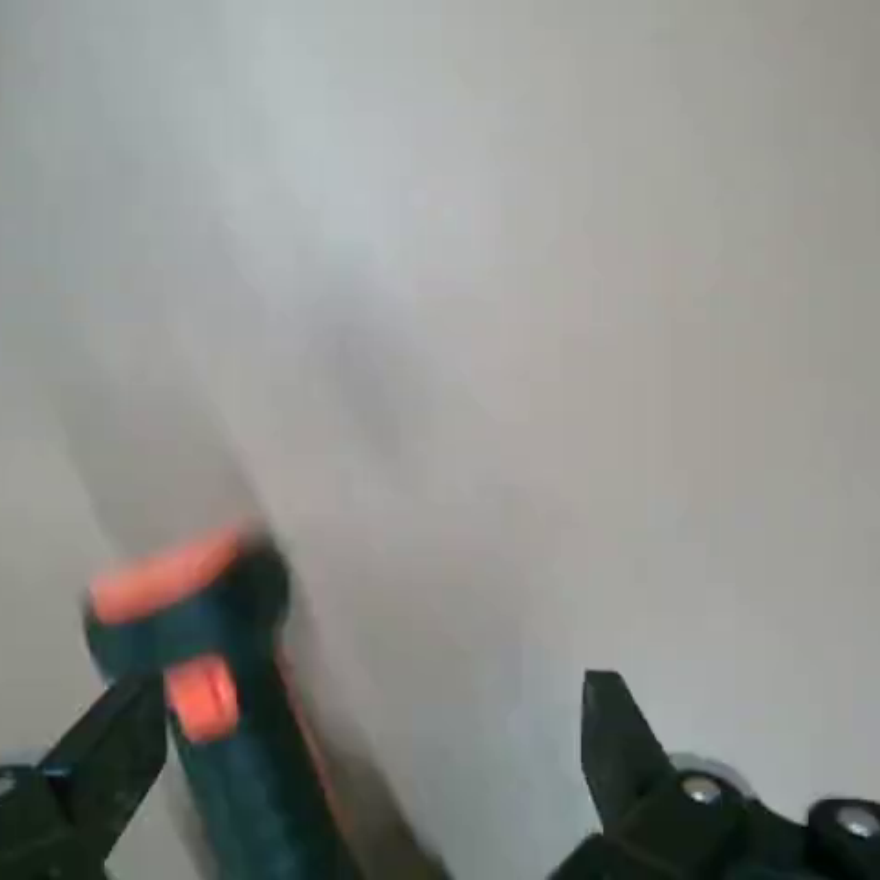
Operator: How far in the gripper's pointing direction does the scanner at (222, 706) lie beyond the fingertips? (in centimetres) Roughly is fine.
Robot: 2 centimetres or so.
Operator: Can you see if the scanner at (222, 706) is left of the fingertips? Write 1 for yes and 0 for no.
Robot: 1
